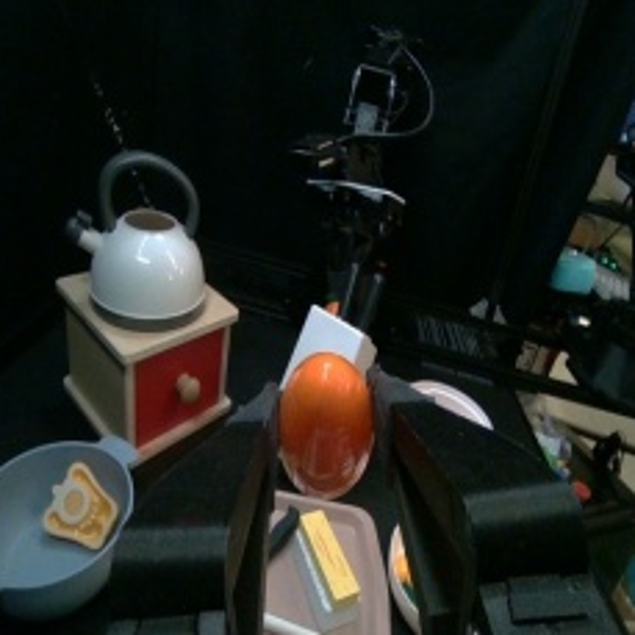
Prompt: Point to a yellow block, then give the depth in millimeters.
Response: (325, 569), 408 mm

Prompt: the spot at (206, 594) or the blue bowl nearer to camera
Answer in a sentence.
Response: Of the spot at (206, 594) and the blue bowl, the shallower in depth is the spot at (206, 594).

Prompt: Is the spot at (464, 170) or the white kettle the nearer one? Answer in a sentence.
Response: From the camera's viewpoint, the closer of the spot at (464, 170) and the white kettle is the white kettle.

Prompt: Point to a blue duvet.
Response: There isn't a blue duvet in this view.

